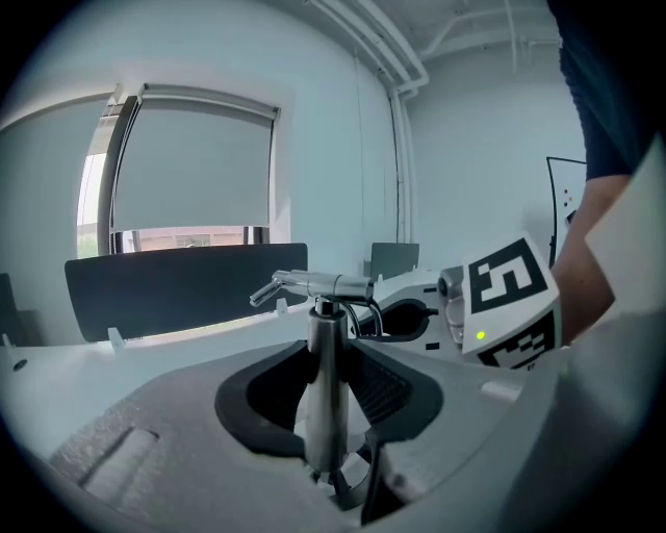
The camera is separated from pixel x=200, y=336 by 361 mm.
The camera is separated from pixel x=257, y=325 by 472 mm.
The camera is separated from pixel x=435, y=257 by 1365 mm.
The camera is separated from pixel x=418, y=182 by 1377 mm.
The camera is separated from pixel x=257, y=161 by 665 mm.
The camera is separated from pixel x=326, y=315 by 87 mm.
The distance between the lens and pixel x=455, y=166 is 1112 mm.
